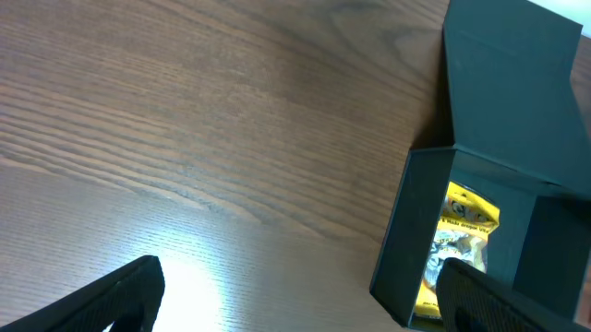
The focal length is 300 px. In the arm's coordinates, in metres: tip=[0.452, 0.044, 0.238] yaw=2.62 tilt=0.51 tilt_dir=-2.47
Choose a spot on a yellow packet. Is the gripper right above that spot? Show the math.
Yellow packet: at (468, 220)
Spot straight below the gripper: (253, 198)
Error right in the image ≈ 0.251 m
Error up in the image ≈ -0.027 m
Image right, in the arm's axes = (cos(yaw), sin(yaw)) = (cos(2.62), sin(2.62)) = (-0.867, 0.498)
Image up, in the arm's axes = (-sin(yaw), cos(yaw)) = (-0.498, -0.867)
Move = error right * image right + error up * image up = 0.251 * (-0.867, 0.498) + (-0.027) * (-0.498, -0.867) = (-0.204, 0.148) m
Goal = tip + move = (0.452, 0.044) + (-0.204, 0.148) = (0.248, 0.192) m
Length of the move = sqrt((-0.204)^2 + 0.148^2) = 0.252 m
Lined up (within 0.02 m)? 0.252 >= 0.02, so no
